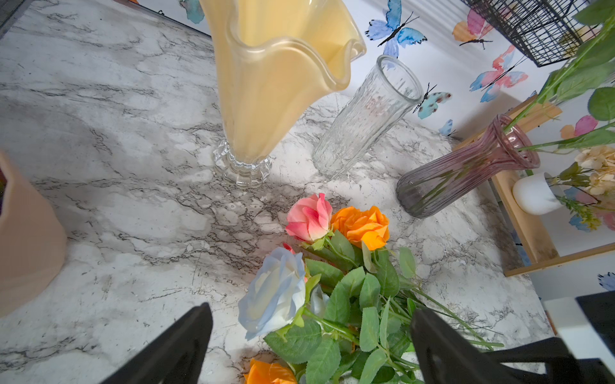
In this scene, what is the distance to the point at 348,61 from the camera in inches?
6.92

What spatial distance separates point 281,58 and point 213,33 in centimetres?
6.5

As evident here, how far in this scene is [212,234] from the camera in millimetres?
285

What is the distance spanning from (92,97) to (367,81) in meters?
0.371

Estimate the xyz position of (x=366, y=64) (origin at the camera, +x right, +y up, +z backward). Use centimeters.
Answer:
(13.5, 29.5, -51.5)

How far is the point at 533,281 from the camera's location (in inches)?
23.90

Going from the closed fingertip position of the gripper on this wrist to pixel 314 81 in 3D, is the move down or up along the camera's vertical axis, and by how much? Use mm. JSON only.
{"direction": "up", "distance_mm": 133}

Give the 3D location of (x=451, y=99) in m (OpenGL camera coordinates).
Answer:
(0.402, 0.258, -0.614)

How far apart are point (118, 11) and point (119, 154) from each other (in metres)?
0.262

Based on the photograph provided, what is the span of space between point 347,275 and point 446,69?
0.561m

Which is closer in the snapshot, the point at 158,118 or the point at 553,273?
the point at 158,118

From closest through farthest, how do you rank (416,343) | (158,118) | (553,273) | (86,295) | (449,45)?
(416,343), (86,295), (158,118), (449,45), (553,273)

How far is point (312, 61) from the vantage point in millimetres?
153

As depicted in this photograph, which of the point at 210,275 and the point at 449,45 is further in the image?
the point at 449,45

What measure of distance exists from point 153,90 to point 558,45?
646 mm

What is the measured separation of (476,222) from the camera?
1.901ft

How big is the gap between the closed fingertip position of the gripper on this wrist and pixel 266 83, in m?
0.156

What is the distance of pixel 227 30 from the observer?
0.469 feet

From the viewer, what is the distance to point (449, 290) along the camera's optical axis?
433 mm

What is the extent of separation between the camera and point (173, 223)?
27.1 cm

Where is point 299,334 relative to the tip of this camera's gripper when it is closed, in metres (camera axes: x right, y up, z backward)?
(-0.011, -0.081, -0.124)

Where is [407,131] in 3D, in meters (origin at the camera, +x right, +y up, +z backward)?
(0.277, 0.171, -0.611)

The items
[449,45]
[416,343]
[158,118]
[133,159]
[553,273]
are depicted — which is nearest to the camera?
[416,343]

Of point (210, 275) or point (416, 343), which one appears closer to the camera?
point (416, 343)

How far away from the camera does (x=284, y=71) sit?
16.0 centimetres

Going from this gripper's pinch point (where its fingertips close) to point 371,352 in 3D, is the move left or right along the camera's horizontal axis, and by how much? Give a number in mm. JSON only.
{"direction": "right", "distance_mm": 65}

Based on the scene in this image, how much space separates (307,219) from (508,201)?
1.918 feet
